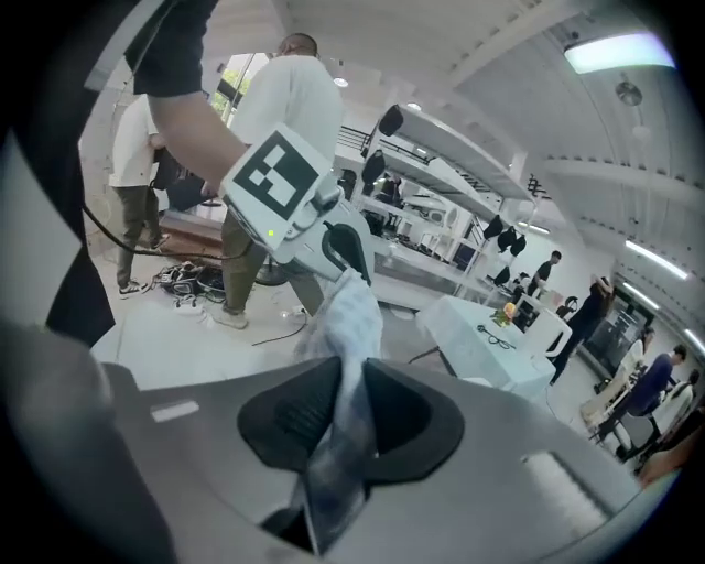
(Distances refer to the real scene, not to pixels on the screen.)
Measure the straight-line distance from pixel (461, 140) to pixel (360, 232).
Roughly 66.1in.
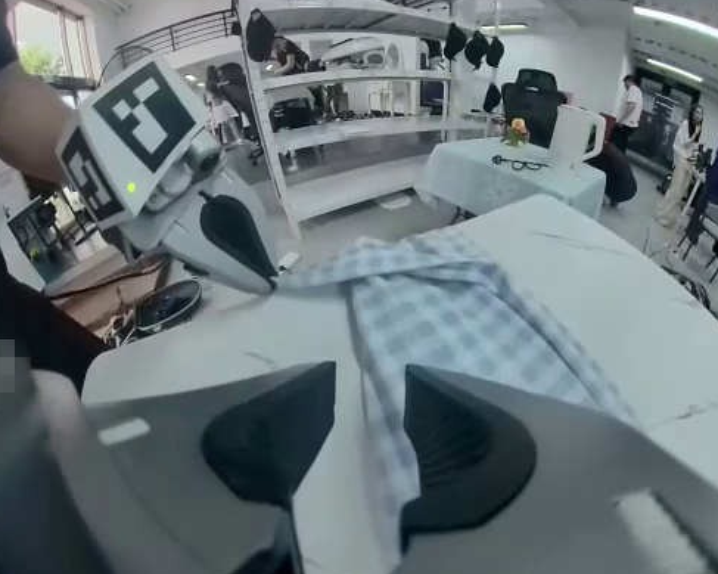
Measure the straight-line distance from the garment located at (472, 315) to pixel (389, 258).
Roughly 3.6in.
